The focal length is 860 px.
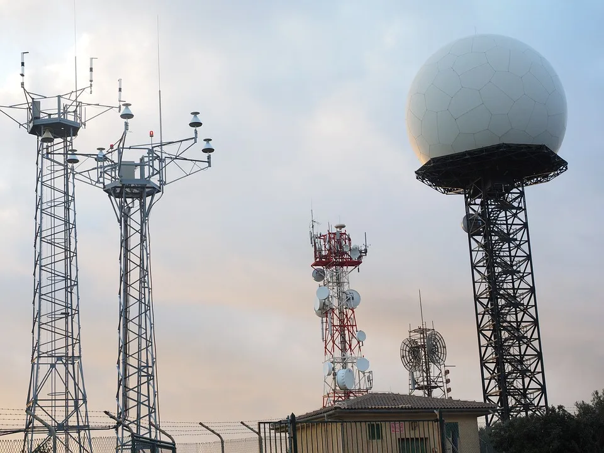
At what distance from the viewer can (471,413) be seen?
30047 millimetres

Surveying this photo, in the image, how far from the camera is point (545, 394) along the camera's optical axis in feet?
124

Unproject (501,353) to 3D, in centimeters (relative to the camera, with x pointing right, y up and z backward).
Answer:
(889, -567, -3816)

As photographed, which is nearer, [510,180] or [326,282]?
[510,180]

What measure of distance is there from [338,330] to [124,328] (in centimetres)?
2081

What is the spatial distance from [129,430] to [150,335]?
11.9m

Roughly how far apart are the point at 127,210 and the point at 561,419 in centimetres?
1585

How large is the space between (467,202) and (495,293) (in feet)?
14.7

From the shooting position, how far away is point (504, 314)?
3862cm

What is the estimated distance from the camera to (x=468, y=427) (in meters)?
30.0

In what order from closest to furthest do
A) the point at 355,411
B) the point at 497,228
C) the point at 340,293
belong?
the point at 355,411 < the point at 497,228 < the point at 340,293

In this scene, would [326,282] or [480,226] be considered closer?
[480,226]

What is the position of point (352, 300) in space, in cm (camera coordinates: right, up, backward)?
(281, -410, -4756)

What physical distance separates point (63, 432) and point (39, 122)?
10993mm

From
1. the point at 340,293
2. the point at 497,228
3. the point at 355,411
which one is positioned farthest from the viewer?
the point at 340,293

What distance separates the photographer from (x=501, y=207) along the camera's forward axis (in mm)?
39344

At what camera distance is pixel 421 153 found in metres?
40.2

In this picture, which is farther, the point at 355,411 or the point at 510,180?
the point at 510,180

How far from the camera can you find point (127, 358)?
28.2m

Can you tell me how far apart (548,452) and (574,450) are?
0.81 meters

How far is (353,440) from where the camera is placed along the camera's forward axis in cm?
2834

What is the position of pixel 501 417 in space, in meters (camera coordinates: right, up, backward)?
(8.60, -8.25, -37.06)

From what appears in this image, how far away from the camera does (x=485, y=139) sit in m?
37.9
